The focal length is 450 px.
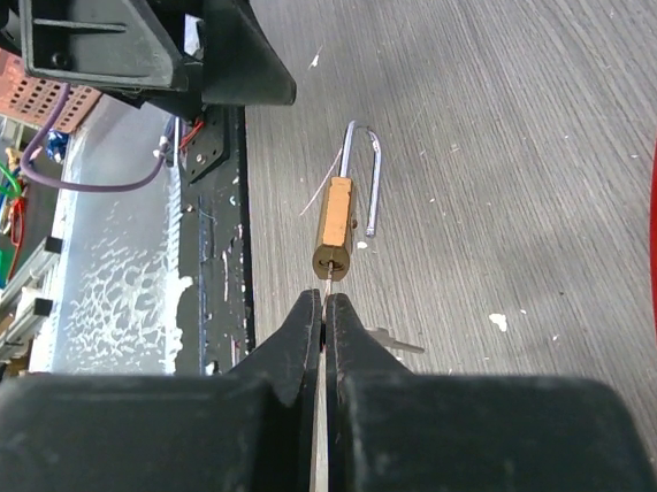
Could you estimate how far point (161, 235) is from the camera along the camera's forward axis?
515 mm

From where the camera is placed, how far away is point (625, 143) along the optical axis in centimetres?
20.3

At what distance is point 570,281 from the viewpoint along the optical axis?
0.204 metres

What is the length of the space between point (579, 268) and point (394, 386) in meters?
0.201

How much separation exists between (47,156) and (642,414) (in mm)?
1314

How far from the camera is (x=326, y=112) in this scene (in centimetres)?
36.4

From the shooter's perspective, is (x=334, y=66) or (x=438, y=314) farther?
(x=334, y=66)

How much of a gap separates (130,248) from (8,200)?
987 mm

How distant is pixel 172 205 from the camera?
0.515 meters

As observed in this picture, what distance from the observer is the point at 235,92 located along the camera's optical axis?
26.8cm

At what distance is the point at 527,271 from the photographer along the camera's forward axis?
8.63 inches

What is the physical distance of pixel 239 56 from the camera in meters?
0.262

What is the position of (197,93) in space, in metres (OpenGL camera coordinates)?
(-0.138, 0.161, -0.477)

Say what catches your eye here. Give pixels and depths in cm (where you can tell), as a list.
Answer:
- silver U-shaped shackle (375,183)
- thin silver metal key (329,279): 15.1 cm
- small rectangular brass padlock (335,229): 14.2 cm

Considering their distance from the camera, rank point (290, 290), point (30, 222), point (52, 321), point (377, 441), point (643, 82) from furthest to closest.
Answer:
point (30, 222) → point (52, 321) → point (290, 290) → point (643, 82) → point (377, 441)

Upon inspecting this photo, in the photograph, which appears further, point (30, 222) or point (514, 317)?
point (30, 222)

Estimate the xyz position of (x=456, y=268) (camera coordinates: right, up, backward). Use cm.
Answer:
(7.0, -1.2, -24.7)

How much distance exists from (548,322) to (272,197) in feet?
0.809
